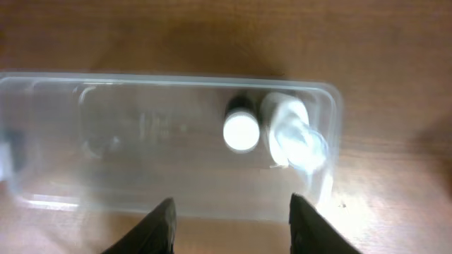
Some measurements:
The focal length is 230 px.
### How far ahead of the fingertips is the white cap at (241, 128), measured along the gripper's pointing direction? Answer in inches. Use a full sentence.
Along where the gripper points, the separation between its tips and the white cap at (241, 128) is 3.9 in.

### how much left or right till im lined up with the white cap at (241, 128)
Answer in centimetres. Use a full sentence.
The arm's lateral step to align the jaws with the white cap at (241, 128) is 1.3 cm to the right.

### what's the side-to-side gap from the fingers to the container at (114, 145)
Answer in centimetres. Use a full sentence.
The side offset from the fingertips to the container at (114, 145) works out to 15.6 cm to the left.

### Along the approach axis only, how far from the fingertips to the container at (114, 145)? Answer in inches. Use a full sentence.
The forward offset of the container at (114, 145) from the gripper's fingertips along the gripper's pointing direction is 8.2 in.

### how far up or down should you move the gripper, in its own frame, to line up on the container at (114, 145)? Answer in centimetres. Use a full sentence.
In gripper coordinates, the vertical correction needed to align with the container at (114, 145) is 8.7 cm down.

